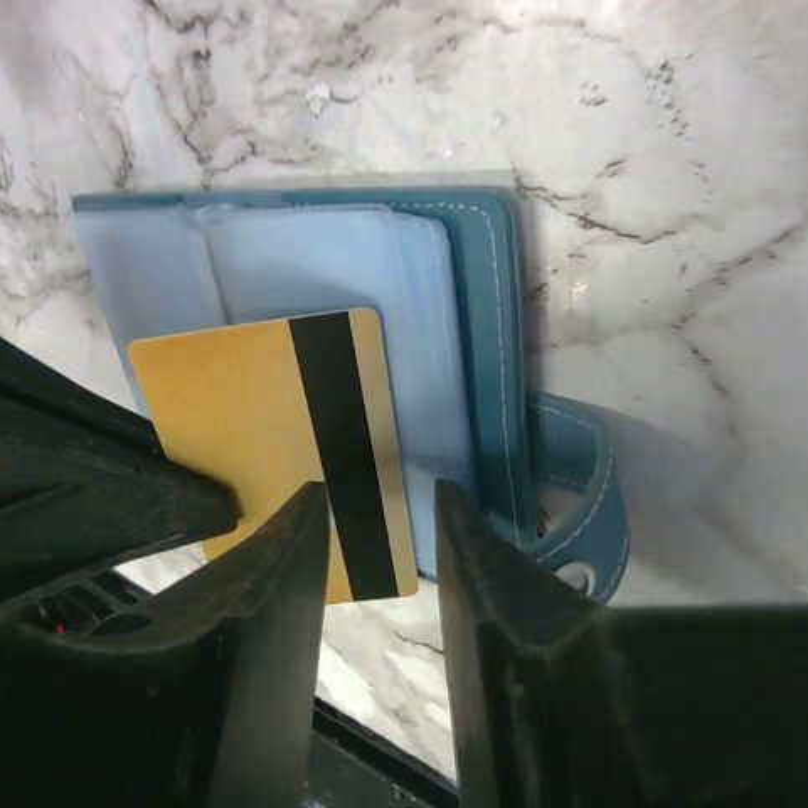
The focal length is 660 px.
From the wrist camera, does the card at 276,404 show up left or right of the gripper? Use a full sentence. From the hand's current position, the card at 276,404 is to the left.
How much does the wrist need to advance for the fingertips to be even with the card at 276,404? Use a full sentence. The forward offset of the card at 276,404 from the gripper's fingertips along the tool axis is 0.014 m.
